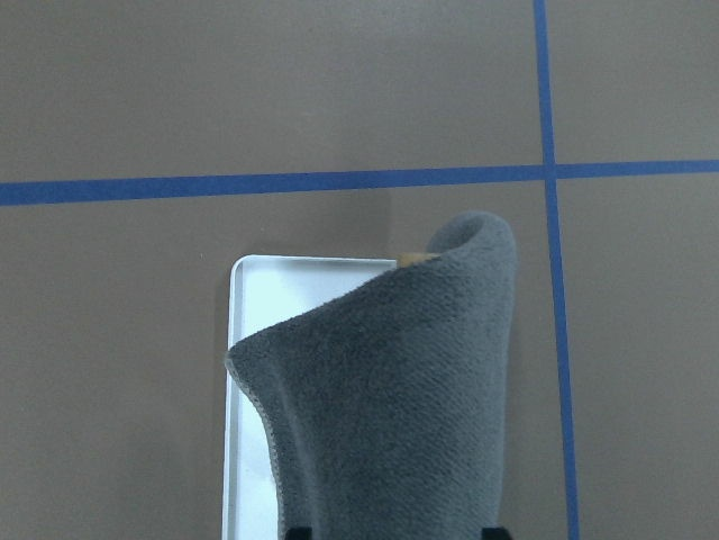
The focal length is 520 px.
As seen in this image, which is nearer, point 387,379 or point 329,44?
point 387,379

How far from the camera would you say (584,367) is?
370mm

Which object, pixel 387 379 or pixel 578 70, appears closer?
pixel 387 379

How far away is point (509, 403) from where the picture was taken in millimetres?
343

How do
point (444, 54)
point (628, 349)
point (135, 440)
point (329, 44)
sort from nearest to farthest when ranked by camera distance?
point (135, 440) < point (329, 44) < point (444, 54) < point (628, 349)

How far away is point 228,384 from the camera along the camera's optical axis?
0.27 meters

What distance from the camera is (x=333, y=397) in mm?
155

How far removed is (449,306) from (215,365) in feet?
0.51

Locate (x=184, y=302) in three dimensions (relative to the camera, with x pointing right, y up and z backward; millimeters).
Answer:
(-87, -14, -260)

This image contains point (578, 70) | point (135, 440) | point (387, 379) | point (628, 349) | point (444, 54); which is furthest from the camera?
point (628, 349)

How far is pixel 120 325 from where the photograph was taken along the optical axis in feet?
0.82

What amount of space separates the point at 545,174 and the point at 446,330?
0.24 meters

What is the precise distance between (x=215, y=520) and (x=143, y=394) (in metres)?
0.08

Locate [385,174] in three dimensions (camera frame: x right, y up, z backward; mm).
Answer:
(15, 57, -304)

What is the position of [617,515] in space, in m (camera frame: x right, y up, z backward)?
(0.191, -0.180, -0.386)

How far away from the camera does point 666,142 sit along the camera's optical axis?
15.76 inches

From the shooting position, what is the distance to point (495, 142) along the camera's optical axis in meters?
0.34

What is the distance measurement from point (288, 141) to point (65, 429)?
177 mm

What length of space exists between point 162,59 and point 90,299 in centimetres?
12.1

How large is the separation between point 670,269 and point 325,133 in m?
0.29

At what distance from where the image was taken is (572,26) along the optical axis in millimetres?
360

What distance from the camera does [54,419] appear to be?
23.8 cm

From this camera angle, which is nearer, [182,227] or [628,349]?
[182,227]
